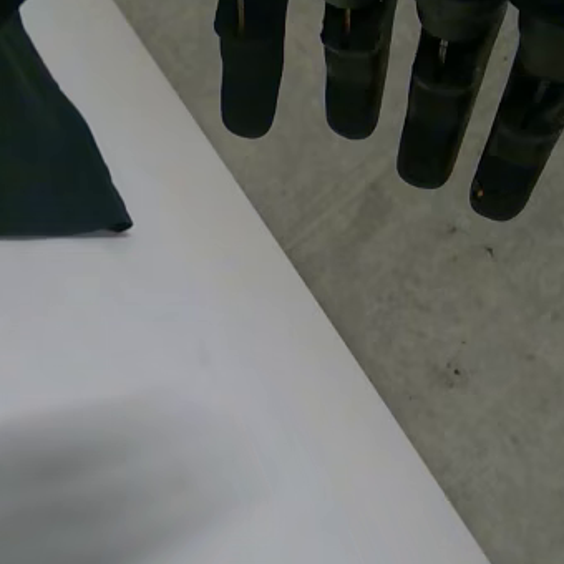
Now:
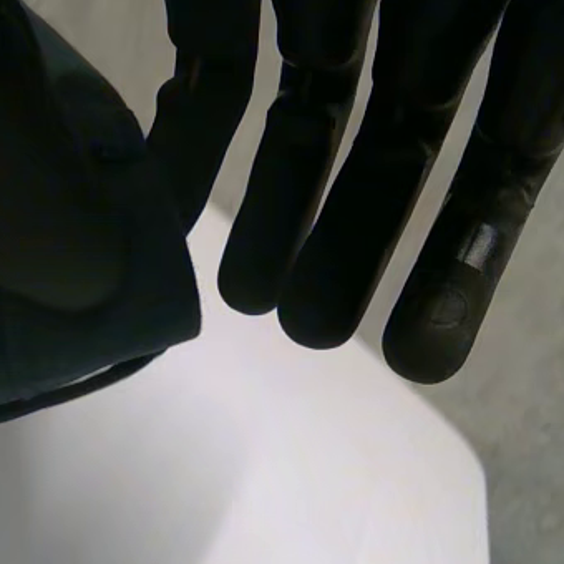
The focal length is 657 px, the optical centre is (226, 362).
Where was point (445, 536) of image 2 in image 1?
out of view
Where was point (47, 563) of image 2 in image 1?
out of view
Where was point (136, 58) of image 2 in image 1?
[382, 316]
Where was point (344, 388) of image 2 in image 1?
out of view
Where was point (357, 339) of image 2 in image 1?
out of view
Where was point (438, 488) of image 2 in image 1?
out of view
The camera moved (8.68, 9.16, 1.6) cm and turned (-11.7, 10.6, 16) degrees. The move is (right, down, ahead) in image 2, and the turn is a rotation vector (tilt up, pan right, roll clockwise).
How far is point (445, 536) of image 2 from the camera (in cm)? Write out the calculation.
Same point in image 1: out of view, so can't triangulate
Depth ~ 48.5 cm
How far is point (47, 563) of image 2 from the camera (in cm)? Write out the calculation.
Same point in image 1: out of view, so can't triangulate
Depth ~ 26.7 cm
